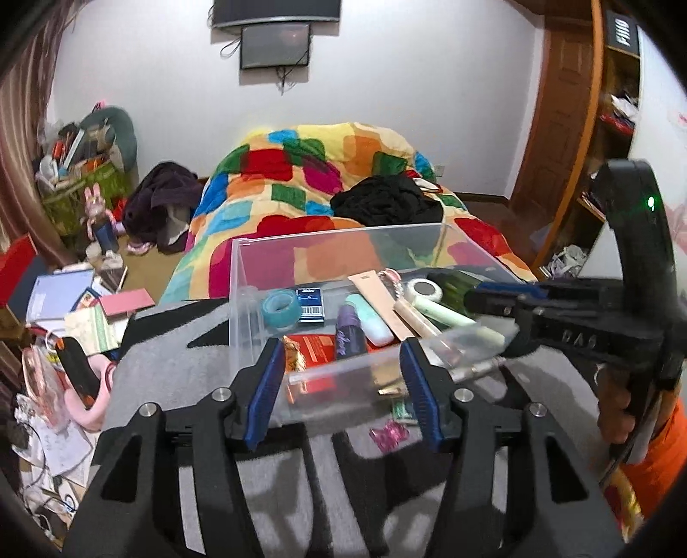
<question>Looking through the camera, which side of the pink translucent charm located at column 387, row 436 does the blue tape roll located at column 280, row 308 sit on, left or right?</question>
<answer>Left.</answer>
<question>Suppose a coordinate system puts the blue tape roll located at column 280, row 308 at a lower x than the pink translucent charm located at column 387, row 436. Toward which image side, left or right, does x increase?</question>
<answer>Right.</answer>
